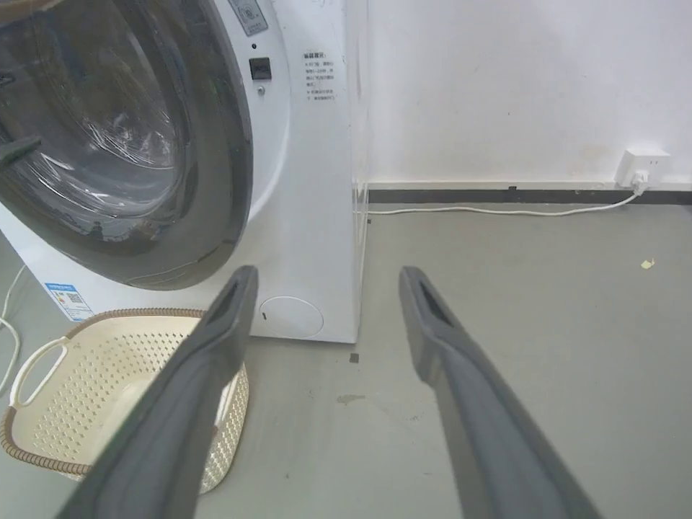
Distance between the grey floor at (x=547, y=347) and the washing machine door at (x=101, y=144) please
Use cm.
Around 81.2 cm.
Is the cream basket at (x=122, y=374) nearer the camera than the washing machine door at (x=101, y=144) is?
No
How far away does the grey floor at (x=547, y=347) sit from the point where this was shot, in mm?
665 mm.
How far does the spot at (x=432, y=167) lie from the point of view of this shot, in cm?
Roughly 99.6 cm.
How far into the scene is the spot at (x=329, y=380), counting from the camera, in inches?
Looks like 24.6 in.
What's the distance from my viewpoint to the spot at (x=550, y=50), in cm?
80.0 cm.
